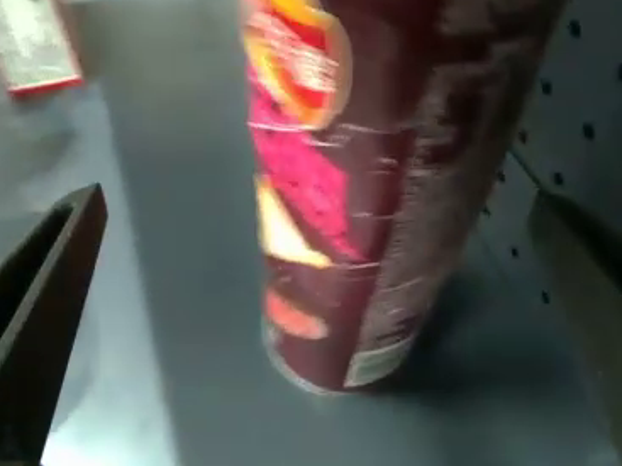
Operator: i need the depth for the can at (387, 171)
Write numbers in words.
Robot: twelve centimetres
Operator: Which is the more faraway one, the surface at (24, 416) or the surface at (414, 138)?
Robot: the surface at (414, 138)
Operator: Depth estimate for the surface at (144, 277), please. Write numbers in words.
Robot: twenty-seven centimetres
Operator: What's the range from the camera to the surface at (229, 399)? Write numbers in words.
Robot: twenty-four centimetres
